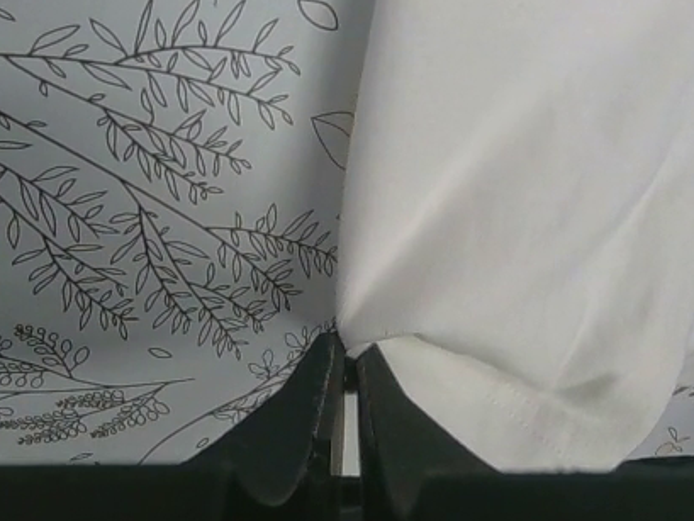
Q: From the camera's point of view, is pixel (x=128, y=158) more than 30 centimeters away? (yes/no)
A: no
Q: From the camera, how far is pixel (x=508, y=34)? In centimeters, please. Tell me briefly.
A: From the lens, pixel (x=508, y=34) is about 13.6 centimeters away.
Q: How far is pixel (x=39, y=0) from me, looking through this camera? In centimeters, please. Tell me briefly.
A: The z-distance from the camera to pixel (x=39, y=0) is 11.1 centimeters.
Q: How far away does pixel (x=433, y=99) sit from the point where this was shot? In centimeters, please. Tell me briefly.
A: Along the camera's viewing axis, pixel (x=433, y=99) is 13.5 centimeters out.
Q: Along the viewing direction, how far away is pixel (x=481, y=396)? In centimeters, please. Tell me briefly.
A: Looking through the camera, pixel (x=481, y=396) is about 17.0 centimeters away.
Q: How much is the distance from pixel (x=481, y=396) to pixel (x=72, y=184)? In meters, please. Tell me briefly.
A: The Euclidean distance from pixel (x=481, y=396) to pixel (x=72, y=184) measures 0.109 meters.
